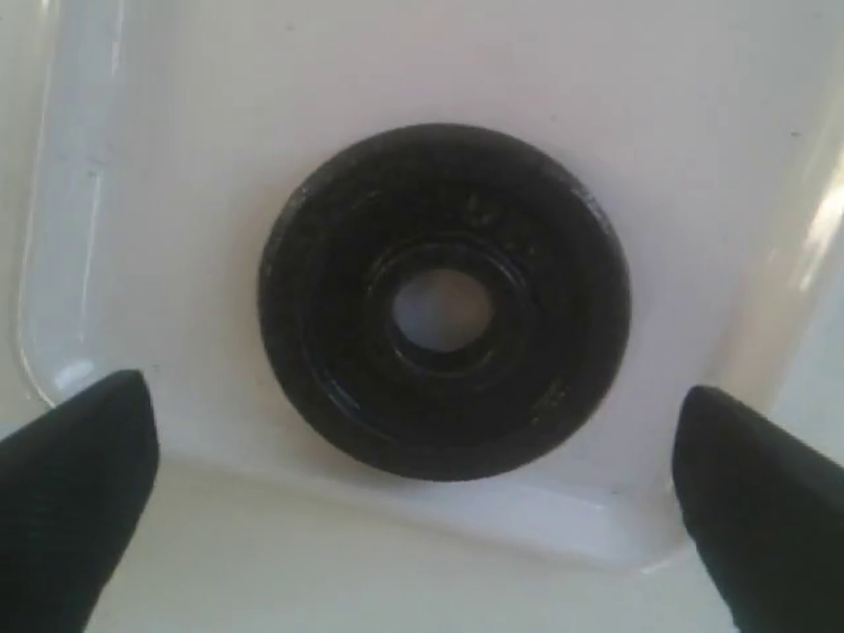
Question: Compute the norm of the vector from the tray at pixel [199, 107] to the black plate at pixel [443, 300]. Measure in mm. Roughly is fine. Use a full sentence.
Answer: Measured in 3D, the distance from the tray at pixel [199, 107] to the black plate at pixel [443, 300] is 80 mm.

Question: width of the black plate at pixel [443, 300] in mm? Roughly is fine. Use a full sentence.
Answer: The estimated width of the black plate at pixel [443, 300] is 94 mm.

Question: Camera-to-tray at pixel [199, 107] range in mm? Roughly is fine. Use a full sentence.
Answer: The tray at pixel [199, 107] is at a depth of 168 mm.

